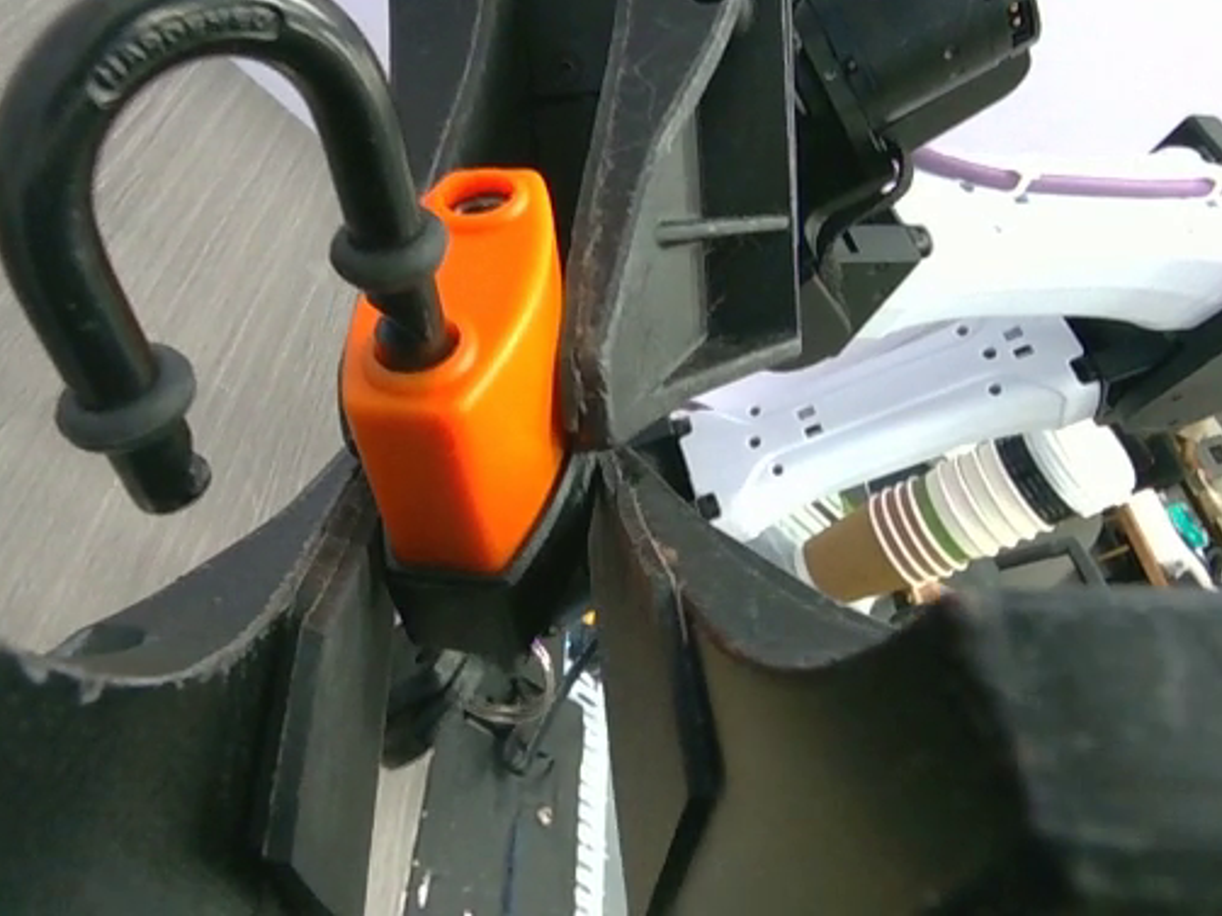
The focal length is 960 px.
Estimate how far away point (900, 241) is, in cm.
30.7
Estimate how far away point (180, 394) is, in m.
0.07
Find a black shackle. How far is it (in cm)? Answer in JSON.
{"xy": [163, 15], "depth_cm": 6.0}
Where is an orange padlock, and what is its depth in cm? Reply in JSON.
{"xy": [460, 448], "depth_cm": 9.2}
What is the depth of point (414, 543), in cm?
10.5
